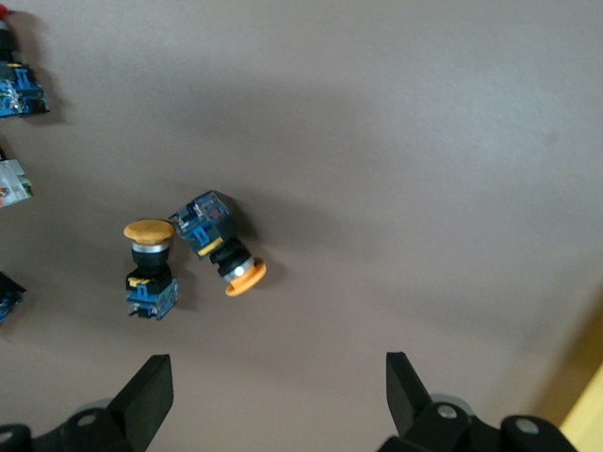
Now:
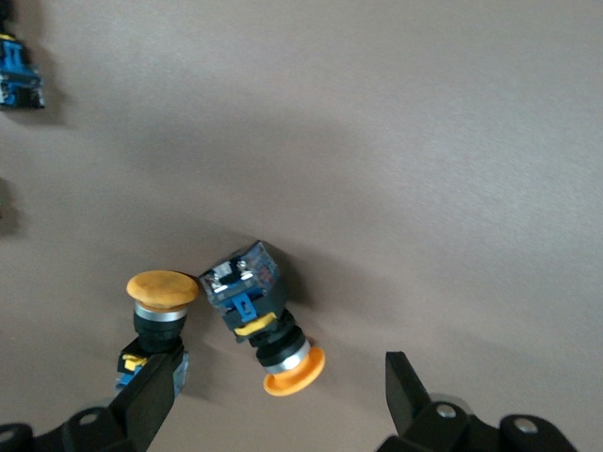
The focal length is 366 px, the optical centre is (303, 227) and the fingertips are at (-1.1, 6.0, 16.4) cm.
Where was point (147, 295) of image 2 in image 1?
[136, 234]
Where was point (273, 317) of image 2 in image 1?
[221, 241]
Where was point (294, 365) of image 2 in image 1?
[242, 273]
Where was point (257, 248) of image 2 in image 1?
[209, 195]
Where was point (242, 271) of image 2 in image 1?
[196, 211]
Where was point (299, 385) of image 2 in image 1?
[246, 285]
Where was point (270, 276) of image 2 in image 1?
[220, 214]
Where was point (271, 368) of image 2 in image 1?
[227, 276]
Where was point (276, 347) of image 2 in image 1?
[228, 262]
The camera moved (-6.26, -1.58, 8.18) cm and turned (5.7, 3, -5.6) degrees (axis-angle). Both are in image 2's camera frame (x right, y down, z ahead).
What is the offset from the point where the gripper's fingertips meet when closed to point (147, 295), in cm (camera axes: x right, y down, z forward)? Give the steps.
In image 1: (136, 234)
Lens distortion: small
Without the rotation = (136, 234) rotated by (-5.7, -3, 5.6) degrees = (110, 253)
Shift in y = 253 - 295 = -42 px
Pixels from centre = 253 - 227 = 26 px
Depth = (focal length · move down - pixels from centre · move ahead) / shift = (366 · (-1.58) - 26 · 8.18) / (-42) = (-578.28 - 212.68) / (-42) = -790.96 / (-42) = 18.8 cm
Right of the camera = (x - centre x) · depth / focal length = (147 - 303) · 18.8 / 366 = -8.0 cm
Down from the camera = (y - centre y) · depth / focal length = (295 - 227) · 18.8 / 366 = 3.5 cm
From the fingertips = (right, down, depth) - fingertips = (-8.0, 3.5, 18.8) - (-1.1, 6.0, 16.4) = (-6.9, -2.5, 2.4) cm
Would the fingertips close on that exact spot? no
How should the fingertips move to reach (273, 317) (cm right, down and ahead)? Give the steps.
In image 1: (221, 241)
Lens distortion: small
Without the rotation = (221, 241) rotated by (-5.7, -3, 5.6) degrees = (197, 269)
Shift in x = 197 - 273 = -76 px
Pixels from centre = 197 - 303 = -106 px
Depth = (focal length · move right - pixels from centre · move ahead) / shift = (366 · (-6.26) - (-106) · 8.18) / (-76) = (-2291.16 - (-867.08)) / (-76) = -1424.08 / (-76) = 18.7 cm
Right of the camera = (x - centre x) · depth / focal length = (273 - 303) · 18.7 / 366 = -1.5 cm
Down from the camera = (y - centre y) · depth / focal length = (317 - 227) · 18.7 / 366 = 4.6 cm
From the fingertips = (right, down, depth) - fingertips = (-1.5, 4.6, 18.7) - (-1.1, 6.0, 16.4) = (-0.4, -1.4, 2.3) cm
Would the fingertips close on that exact spot? no
